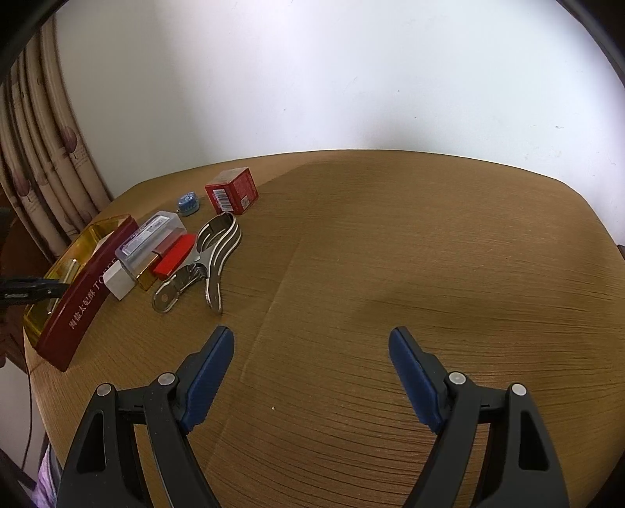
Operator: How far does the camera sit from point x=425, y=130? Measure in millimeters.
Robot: ~321 mm
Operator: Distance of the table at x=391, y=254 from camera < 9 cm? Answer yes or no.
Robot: no
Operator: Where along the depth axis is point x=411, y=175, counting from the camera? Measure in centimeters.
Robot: ~28.8 cm
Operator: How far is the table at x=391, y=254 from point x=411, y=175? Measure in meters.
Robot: ~0.160 m
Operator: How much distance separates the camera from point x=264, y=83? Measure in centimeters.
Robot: ~34.3 cm
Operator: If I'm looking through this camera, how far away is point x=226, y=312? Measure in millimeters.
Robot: ~183 mm
